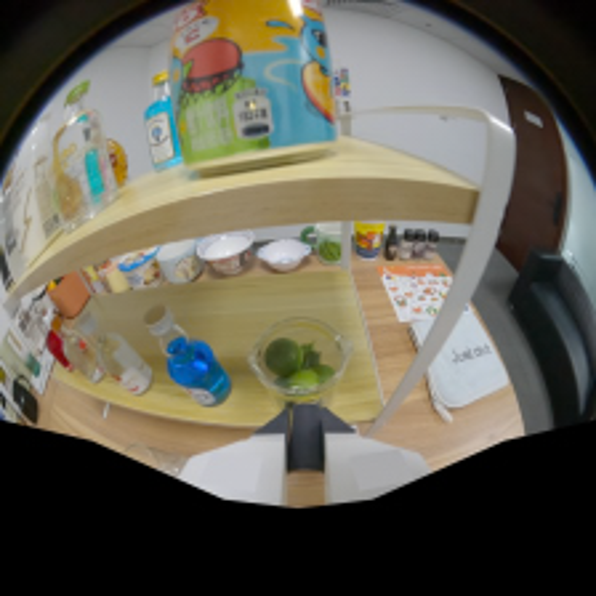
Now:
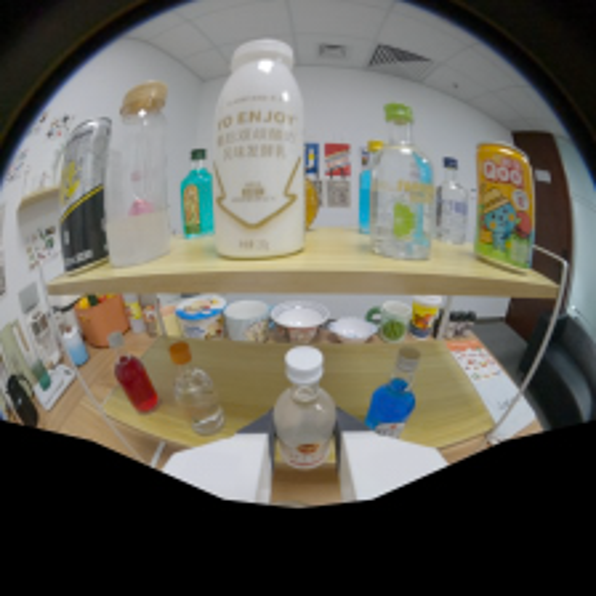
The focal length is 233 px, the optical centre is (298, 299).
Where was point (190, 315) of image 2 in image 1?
[127, 266]
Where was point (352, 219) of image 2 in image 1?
hidden
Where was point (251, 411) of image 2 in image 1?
hidden
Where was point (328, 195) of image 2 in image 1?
hidden
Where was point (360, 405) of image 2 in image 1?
hidden
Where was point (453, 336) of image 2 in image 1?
[411, 258]
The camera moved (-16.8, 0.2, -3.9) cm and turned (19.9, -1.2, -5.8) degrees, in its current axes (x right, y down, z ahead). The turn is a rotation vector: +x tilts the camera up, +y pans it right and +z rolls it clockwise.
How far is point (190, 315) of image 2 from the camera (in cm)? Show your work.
In image 1: (127, 266)
Lens distortion: too large to triangulate
Depth by eye ≈ 54.5 cm
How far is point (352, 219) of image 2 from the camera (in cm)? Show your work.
In image 1: hidden, so can't triangulate
Depth by eye ≈ 180.0 cm
